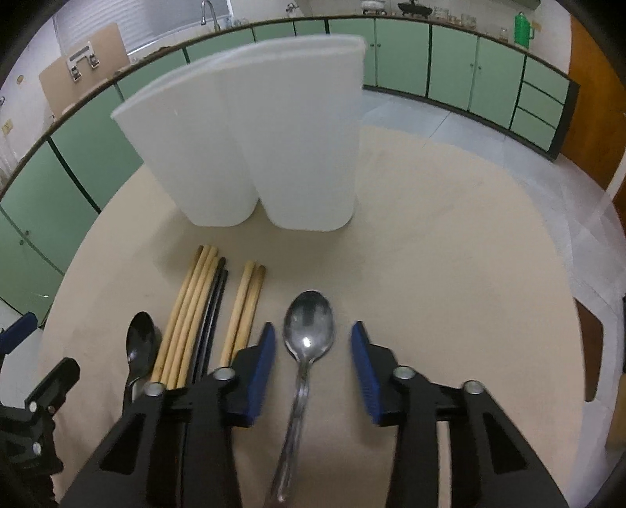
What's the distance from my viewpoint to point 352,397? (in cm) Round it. Point 352,397 sits about 10cm away.
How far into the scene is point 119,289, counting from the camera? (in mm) I'd say 150mm.
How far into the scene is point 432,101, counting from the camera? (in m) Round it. 1.41m, roughly.
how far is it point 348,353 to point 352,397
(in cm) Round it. approx 2cm
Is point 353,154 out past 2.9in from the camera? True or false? true
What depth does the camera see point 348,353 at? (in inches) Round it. 4in, roughly.
